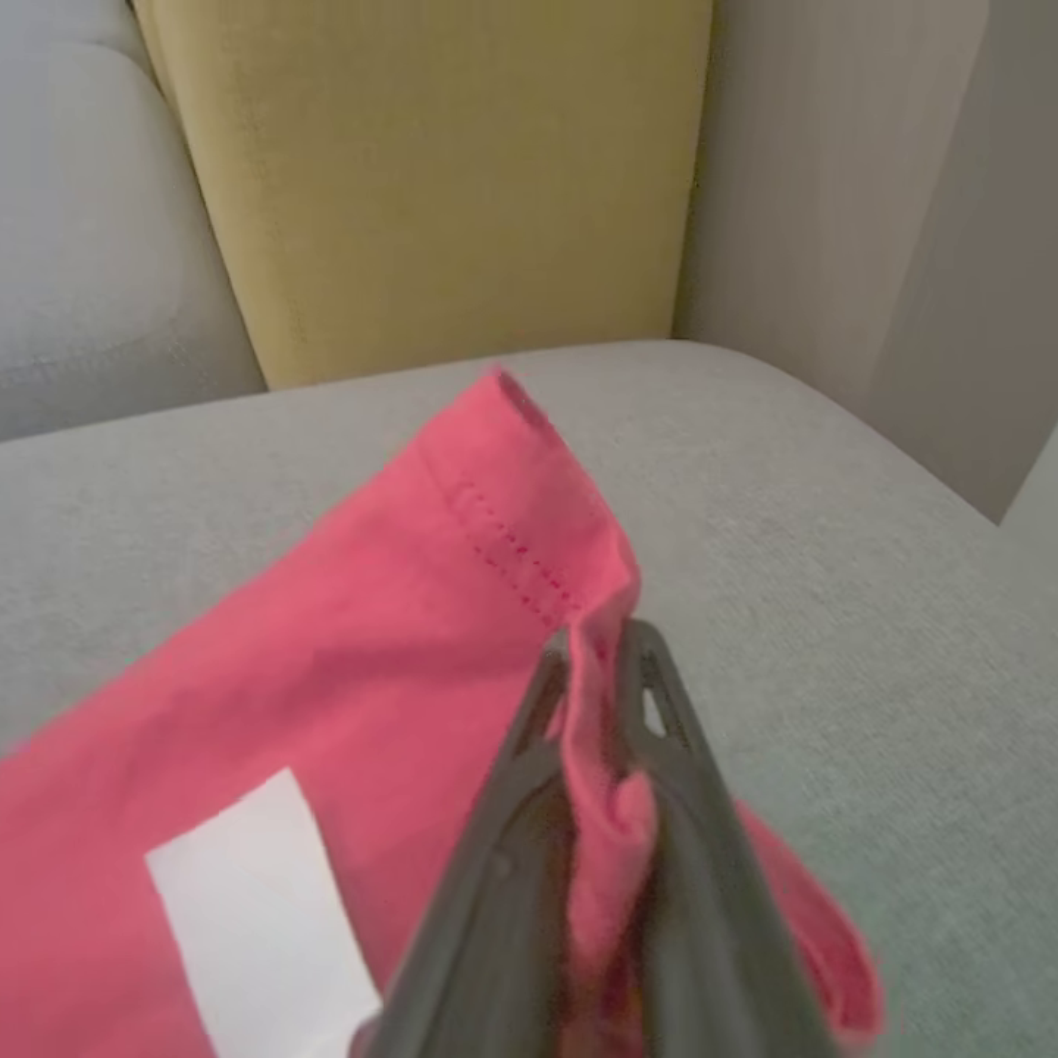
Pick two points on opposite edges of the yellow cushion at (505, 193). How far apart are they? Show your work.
True size ≈ 31.2 cm
Opposite edges: (203, 193), (688, 193)
Size in pixels = 688 − 203 = 485 px
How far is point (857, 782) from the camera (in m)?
0.209
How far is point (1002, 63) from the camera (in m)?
0.345
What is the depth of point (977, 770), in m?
0.216
